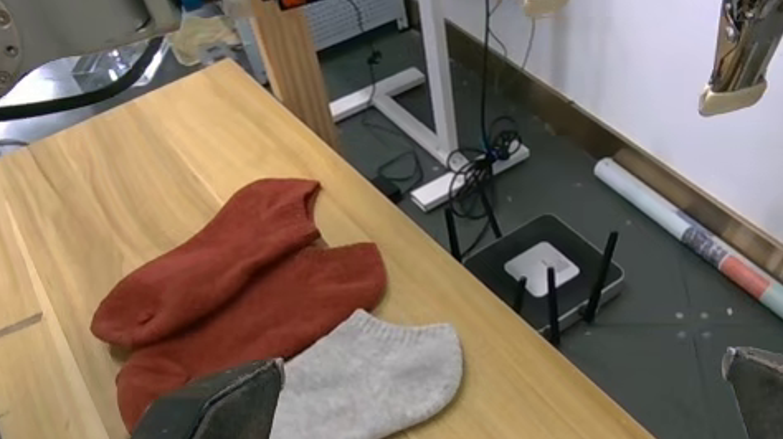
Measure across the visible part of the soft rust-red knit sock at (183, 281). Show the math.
Real size ≈ 18.3 cm
Opposite edges: (104, 339), (317, 186)
Size in the image = sqrt((317 - 104)^2 + (339 - 186)^2) = 262 px
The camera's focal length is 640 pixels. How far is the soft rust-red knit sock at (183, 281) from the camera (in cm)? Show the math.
Depth = focal length * real size / size in the image = 640 * 18.3 / 262 = 44.7 cm
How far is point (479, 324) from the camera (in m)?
0.391
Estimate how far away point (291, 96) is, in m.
0.586
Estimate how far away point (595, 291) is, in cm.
111.0
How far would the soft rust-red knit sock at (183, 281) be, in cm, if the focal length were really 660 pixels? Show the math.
Depth = focal length * real size / size in the image = 660 * 18.3 / 262 = 46.1 cm
